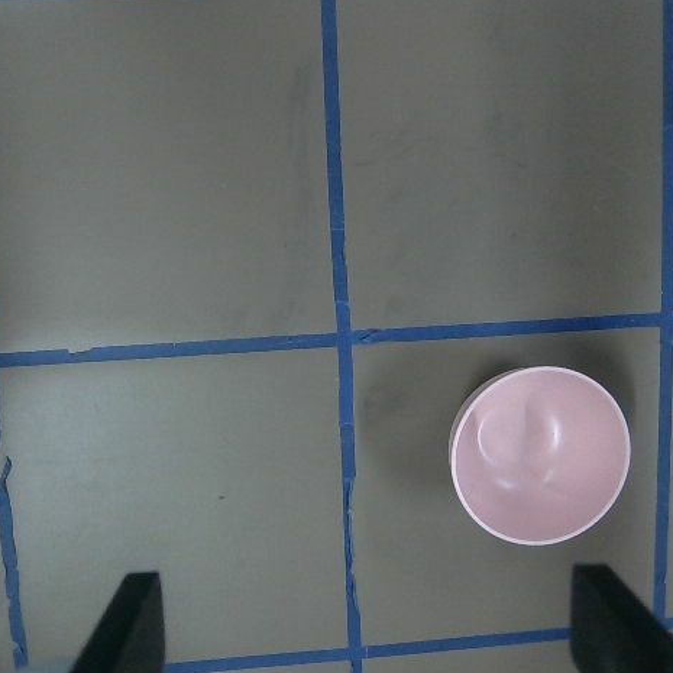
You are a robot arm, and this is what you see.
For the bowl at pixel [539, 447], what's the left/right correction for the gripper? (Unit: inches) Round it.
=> right: 6 inches
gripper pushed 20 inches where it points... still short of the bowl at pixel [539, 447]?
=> no
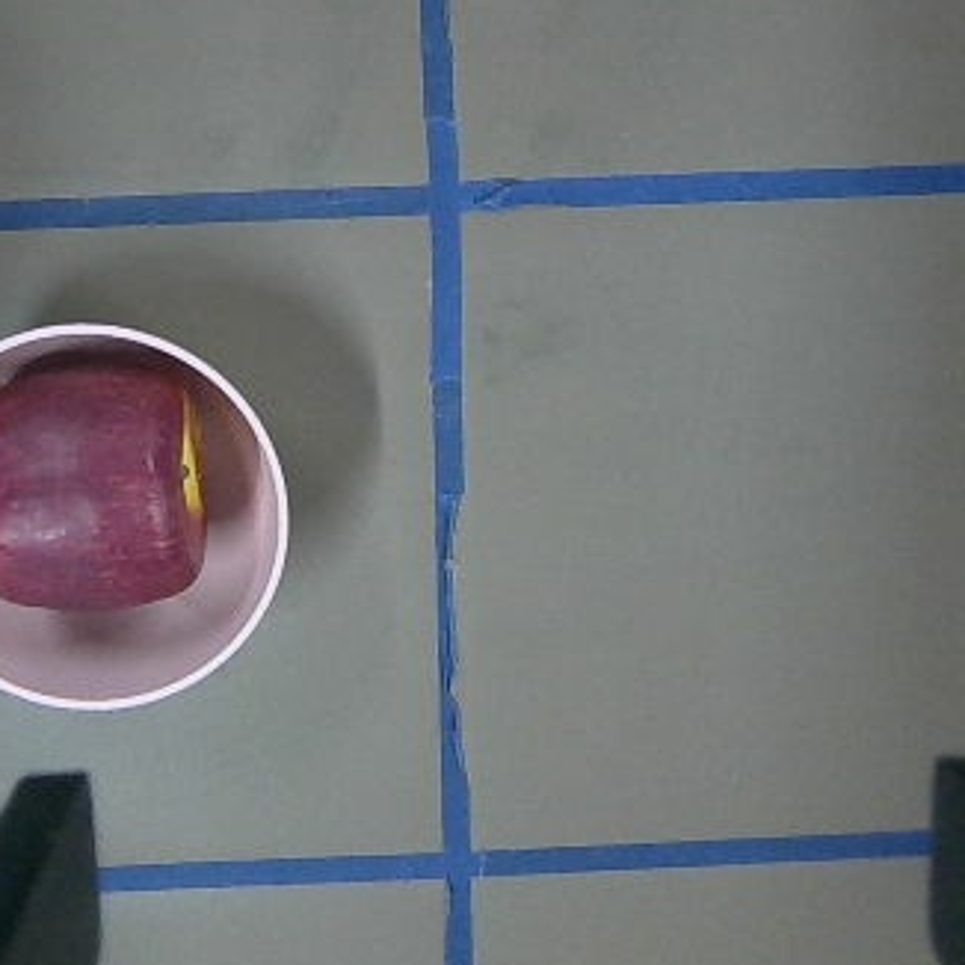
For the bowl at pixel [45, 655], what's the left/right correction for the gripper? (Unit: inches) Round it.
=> left: 5 inches
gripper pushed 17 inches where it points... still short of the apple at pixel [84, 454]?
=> no
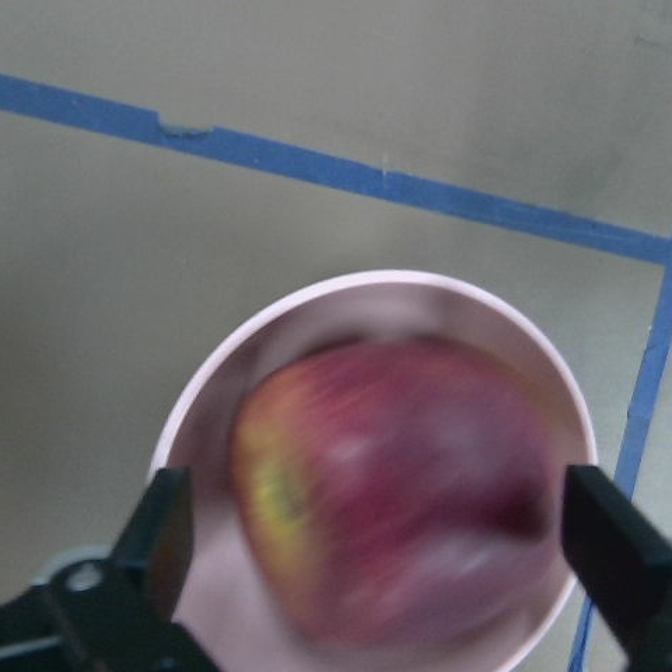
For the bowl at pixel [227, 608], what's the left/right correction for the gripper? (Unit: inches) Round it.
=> left: 2 inches
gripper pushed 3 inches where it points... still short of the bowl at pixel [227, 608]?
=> no
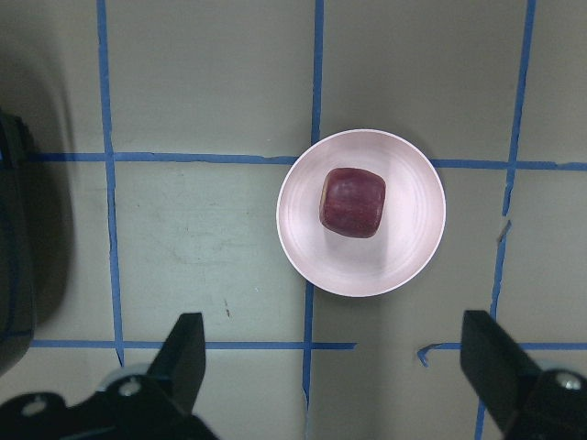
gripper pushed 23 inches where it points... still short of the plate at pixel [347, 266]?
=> no
